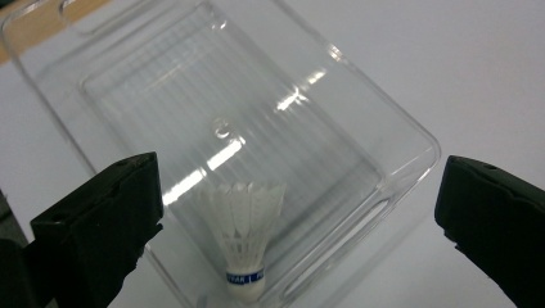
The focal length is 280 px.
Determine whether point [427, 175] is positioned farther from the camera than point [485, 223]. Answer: Yes.
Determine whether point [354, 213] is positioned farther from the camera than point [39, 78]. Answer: No.
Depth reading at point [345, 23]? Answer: 10.7 in or so.
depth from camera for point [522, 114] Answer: Approximately 9.4 in.
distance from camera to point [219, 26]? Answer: It's 10.8 in away.
